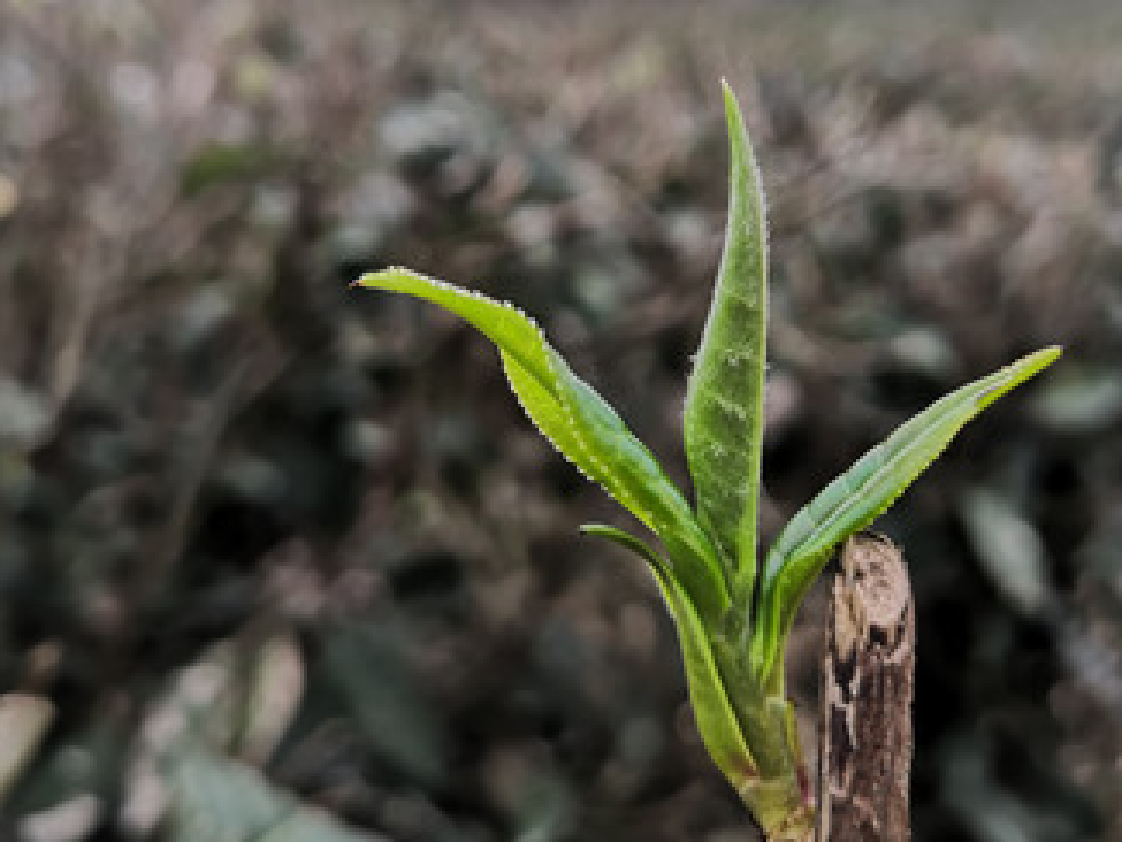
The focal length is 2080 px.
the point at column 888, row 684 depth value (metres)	0.127
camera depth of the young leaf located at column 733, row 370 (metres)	0.130
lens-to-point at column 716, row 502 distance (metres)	0.135
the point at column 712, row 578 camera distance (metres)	0.135
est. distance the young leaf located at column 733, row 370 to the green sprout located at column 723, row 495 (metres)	0.009
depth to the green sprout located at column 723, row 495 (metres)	0.134
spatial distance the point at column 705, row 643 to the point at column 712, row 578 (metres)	0.005
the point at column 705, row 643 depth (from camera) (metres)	0.136
